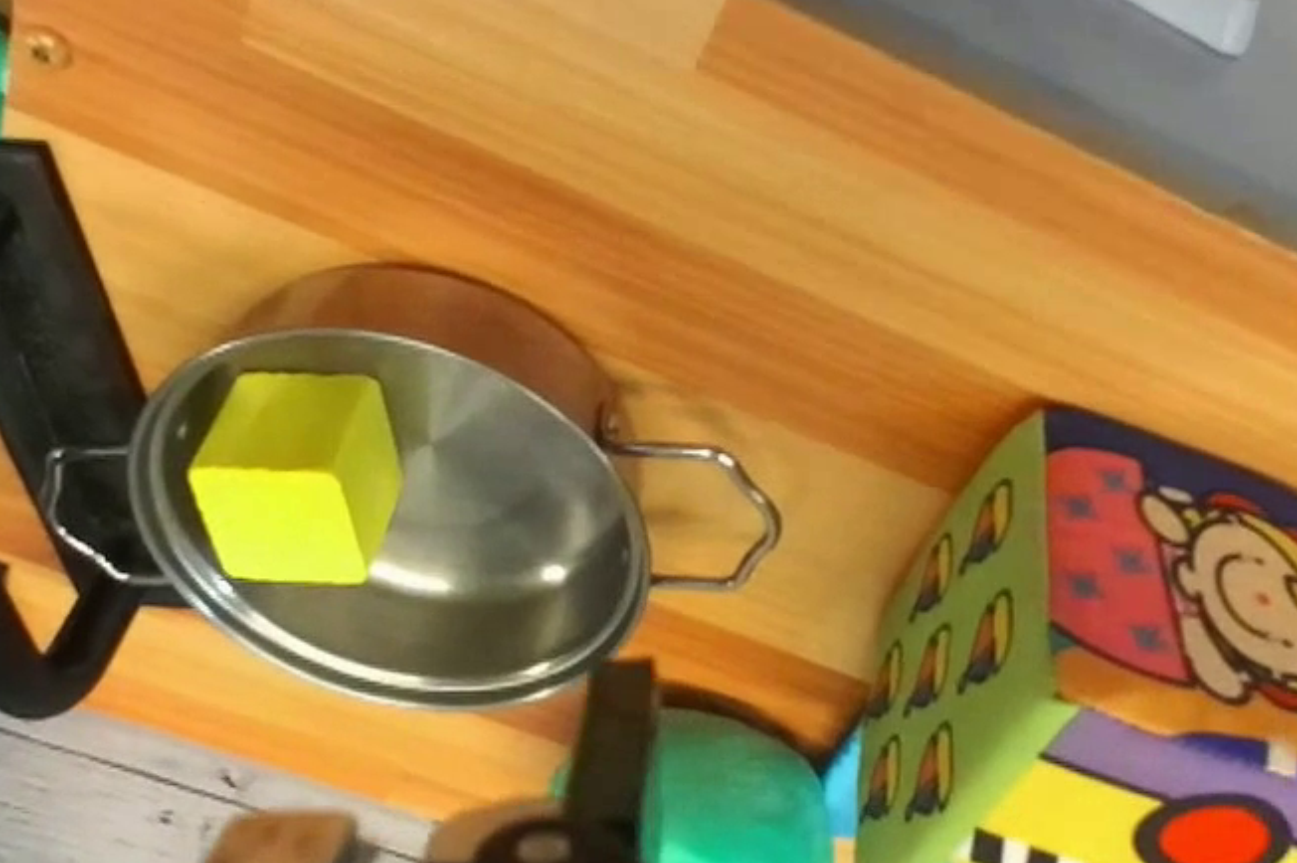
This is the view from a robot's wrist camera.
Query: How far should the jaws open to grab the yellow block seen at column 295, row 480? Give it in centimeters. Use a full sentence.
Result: Side to side, the width of the yellow block seen at column 295, row 480 is about 3.9 centimeters.
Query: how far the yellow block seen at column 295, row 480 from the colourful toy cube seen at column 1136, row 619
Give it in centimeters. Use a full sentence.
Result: The segment joining the yellow block seen at column 295, row 480 and the colourful toy cube seen at column 1136, row 619 has a length of 15.2 centimeters.
